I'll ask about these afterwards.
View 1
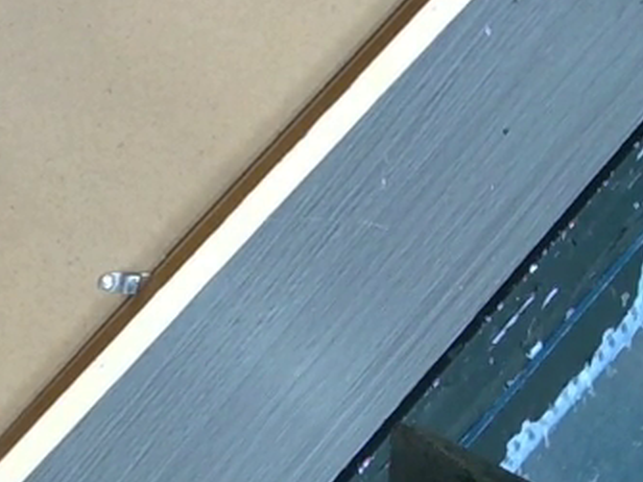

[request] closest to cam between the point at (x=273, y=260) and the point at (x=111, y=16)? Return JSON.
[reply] {"result": "point at (x=111, y=16)"}
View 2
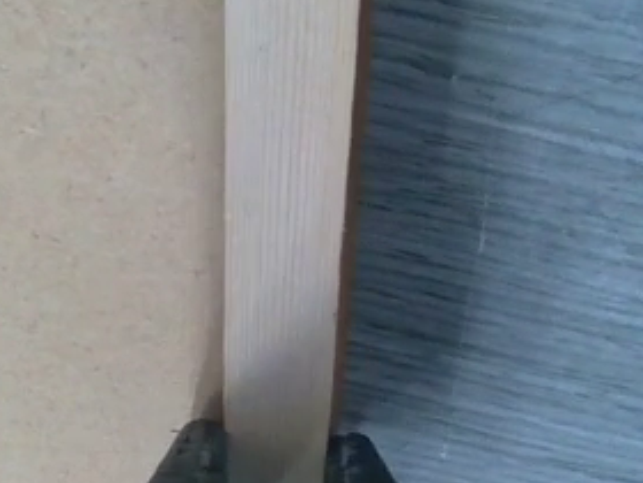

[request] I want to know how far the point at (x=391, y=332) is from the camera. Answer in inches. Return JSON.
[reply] {"result_in": 5.8}
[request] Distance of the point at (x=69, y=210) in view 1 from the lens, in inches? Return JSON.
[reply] {"result_in": 11.0}
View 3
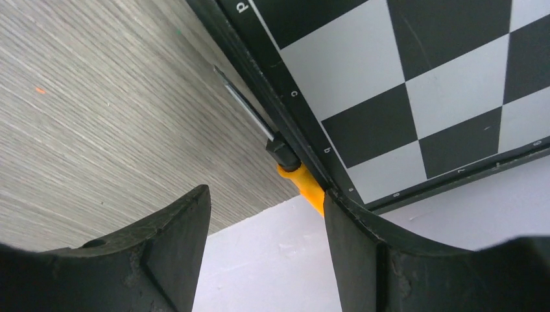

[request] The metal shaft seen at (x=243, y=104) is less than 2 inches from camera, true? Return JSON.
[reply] {"result": false}
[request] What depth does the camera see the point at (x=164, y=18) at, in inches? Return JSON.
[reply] {"result_in": 4.0}
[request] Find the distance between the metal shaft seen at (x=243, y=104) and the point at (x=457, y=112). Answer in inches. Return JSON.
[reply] {"result_in": 3.6}
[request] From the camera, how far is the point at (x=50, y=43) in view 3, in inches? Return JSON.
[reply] {"result_in": 4.1}
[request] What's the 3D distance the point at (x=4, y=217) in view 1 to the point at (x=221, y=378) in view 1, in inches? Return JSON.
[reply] {"result_in": 5.4}
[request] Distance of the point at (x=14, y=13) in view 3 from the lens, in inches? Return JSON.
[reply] {"result_in": 3.8}
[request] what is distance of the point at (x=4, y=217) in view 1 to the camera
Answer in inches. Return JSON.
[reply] {"result_in": 10.4}
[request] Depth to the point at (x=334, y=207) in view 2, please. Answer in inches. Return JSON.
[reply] {"result_in": 4.9}
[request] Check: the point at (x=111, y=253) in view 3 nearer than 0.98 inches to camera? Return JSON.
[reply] {"result": false}
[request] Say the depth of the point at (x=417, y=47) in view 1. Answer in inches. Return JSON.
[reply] {"result_in": 13.4}
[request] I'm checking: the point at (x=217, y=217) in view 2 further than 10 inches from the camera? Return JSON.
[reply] {"result": false}
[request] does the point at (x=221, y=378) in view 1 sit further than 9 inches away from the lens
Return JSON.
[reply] {"result": true}
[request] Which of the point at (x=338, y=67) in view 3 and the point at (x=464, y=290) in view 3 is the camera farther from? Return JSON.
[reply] {"result": "point at (x=338, y=67) in view 3"}
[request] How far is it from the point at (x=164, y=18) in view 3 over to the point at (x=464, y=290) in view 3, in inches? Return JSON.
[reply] {"result_in": 4.5}
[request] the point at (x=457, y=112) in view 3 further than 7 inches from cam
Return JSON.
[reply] {"result": false}
